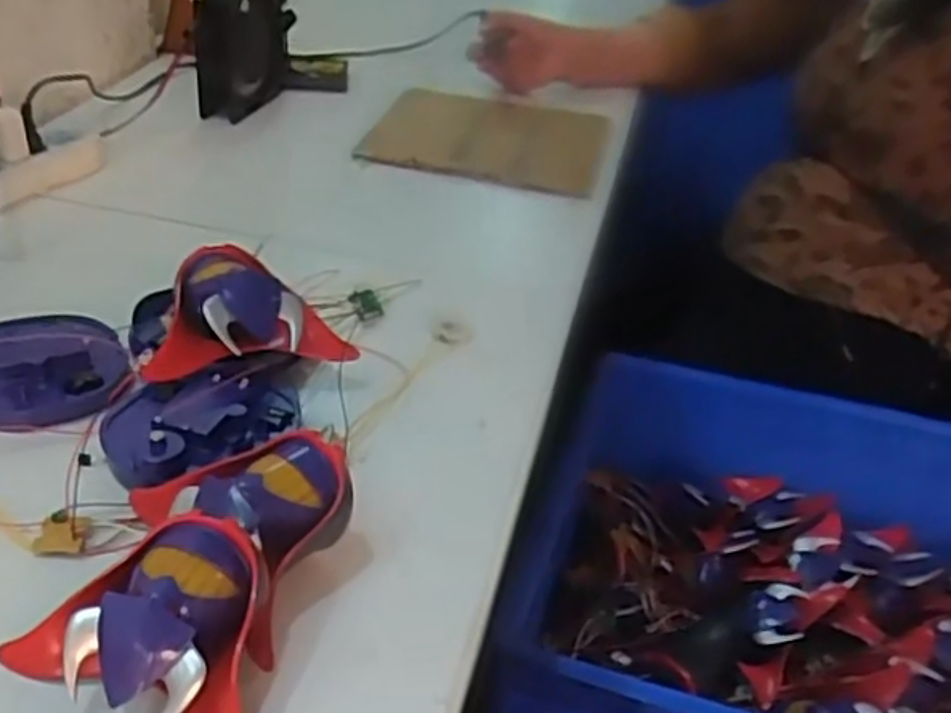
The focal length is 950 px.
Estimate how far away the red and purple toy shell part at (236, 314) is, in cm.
59.0
